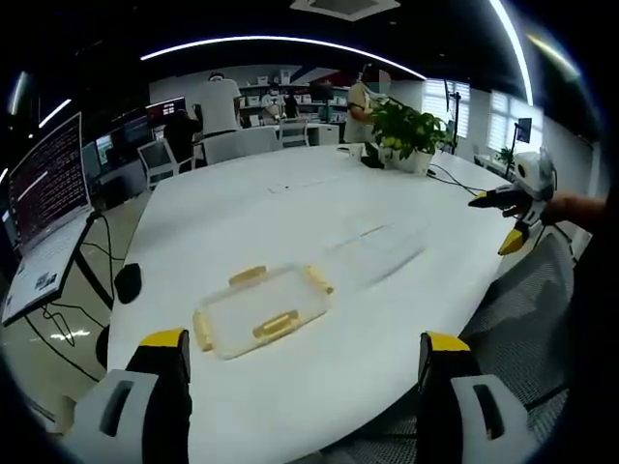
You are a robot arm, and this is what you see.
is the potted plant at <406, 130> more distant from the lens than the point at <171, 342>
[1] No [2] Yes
[2] Yes
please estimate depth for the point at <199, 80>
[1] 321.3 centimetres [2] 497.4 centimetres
[1] 321.3 centimetres
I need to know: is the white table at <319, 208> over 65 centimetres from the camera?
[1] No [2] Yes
[1] No
